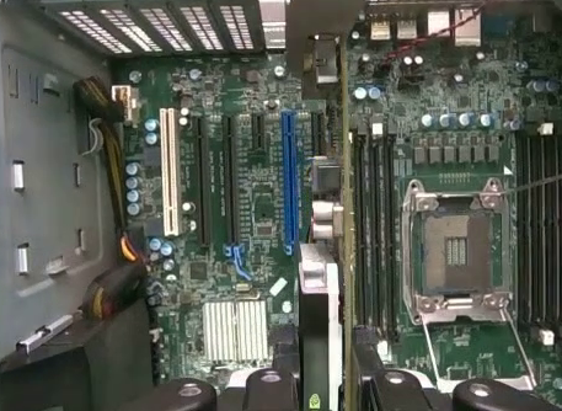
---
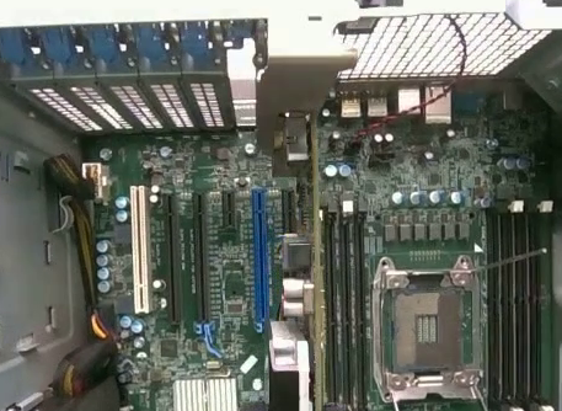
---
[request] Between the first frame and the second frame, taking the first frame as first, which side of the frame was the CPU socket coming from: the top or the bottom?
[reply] the top
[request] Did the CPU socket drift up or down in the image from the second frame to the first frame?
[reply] up
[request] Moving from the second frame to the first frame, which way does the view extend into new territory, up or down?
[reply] down
